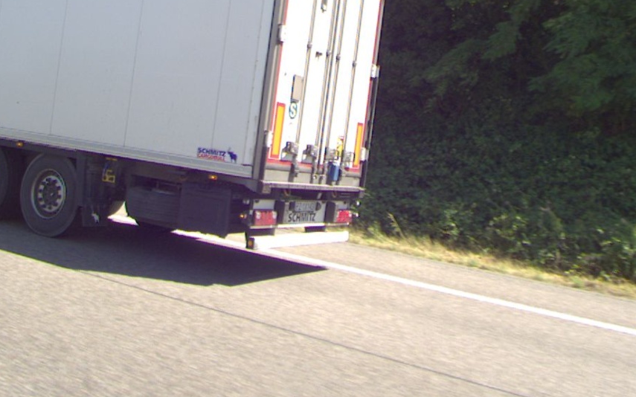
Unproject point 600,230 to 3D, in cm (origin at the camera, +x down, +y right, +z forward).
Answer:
(52, 499, 1350)

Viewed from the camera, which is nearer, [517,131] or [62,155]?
[62,155]

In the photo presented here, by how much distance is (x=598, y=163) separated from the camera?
15556mm

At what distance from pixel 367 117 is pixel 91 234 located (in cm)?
349

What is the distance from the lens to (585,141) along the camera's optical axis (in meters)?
15.7

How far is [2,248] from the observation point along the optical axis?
7.80 metres

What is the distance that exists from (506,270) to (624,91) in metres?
5.79

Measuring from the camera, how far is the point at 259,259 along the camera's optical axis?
31.6 feet

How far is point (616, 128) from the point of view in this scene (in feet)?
57.0

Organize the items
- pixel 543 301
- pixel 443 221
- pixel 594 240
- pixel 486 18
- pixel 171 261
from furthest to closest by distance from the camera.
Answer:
pixel 486 18, pixel 443 221, pixel 594 240, pixel 543 301, pixel 171 261

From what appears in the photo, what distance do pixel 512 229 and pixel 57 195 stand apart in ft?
28.0

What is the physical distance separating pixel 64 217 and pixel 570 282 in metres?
8.18

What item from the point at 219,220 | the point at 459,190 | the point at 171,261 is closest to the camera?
the point at 219,220

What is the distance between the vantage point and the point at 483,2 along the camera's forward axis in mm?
18321

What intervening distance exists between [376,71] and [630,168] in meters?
9.51

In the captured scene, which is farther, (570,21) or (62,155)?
(570,21)

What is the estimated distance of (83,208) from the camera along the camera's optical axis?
860 centimetres

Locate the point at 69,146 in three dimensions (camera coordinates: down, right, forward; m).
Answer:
(-0.60, -2.97, 8.54)

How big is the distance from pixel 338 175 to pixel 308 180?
0.45 m

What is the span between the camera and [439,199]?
611 inches

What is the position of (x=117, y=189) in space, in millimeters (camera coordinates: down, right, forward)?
(-95, -2299, 8282)

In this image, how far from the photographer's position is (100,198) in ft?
28.0

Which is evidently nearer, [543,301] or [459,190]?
[543,301]
